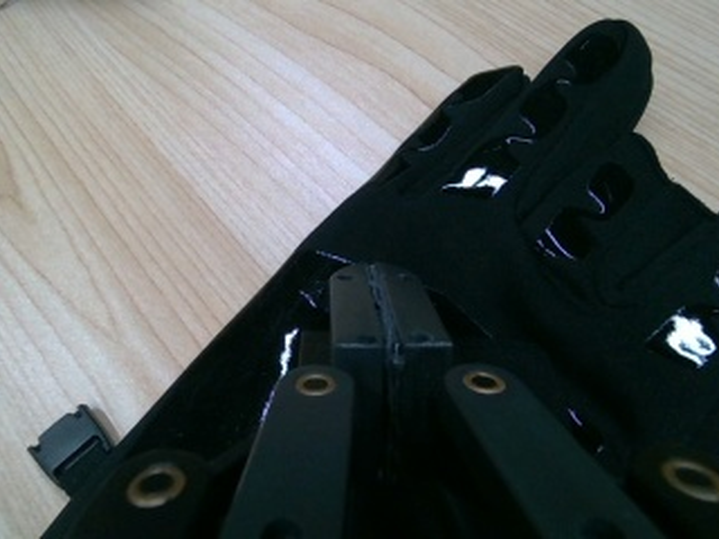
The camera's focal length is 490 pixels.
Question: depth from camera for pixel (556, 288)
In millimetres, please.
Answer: 109 millimetres

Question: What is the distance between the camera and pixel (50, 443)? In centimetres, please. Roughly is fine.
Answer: 10 centimetres

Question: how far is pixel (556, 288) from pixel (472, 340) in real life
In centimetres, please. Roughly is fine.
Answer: 3 centimetres

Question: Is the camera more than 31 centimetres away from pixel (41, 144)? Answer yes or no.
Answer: no

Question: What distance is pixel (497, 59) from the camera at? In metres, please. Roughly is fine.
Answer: 0.16 metres

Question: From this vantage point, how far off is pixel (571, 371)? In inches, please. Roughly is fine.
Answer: 4 inches

